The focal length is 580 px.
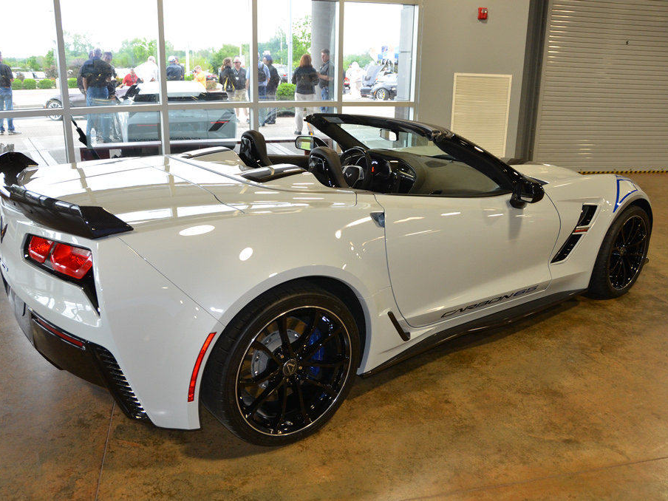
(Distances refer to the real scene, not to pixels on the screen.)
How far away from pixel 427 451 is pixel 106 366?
124cm

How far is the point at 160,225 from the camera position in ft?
6.30

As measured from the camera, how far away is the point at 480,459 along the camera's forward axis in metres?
2.23

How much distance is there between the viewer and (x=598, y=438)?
237 centimetres

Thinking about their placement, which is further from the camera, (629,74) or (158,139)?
(629,74)

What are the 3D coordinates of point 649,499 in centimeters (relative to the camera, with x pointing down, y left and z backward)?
(88, -111, -204)

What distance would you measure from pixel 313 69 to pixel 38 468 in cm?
622

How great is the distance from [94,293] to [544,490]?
1.70 metres

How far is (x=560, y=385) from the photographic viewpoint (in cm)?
279

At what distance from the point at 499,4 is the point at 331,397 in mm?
7065

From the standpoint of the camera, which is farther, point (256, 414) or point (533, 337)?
point (533, 337)

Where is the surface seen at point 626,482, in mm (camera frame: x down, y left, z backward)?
(847, -1068, -2123)

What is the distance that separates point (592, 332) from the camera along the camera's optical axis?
3.39 metres

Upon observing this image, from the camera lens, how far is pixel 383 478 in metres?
2.11

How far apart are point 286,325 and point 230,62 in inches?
221

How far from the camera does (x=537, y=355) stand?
10.2ft

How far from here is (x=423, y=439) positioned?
7.69 ft

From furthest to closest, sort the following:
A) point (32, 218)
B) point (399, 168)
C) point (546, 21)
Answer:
1. point (546, 21)
2. point (399, 168)
3. point (32, 218)

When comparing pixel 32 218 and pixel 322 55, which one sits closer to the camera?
pixel 32 218

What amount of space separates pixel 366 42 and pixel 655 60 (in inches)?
198

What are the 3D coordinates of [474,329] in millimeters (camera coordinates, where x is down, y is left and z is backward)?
(384, -683, -2828)

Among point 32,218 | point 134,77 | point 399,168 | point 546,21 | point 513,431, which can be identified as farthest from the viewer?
point 546,21

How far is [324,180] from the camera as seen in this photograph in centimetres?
259
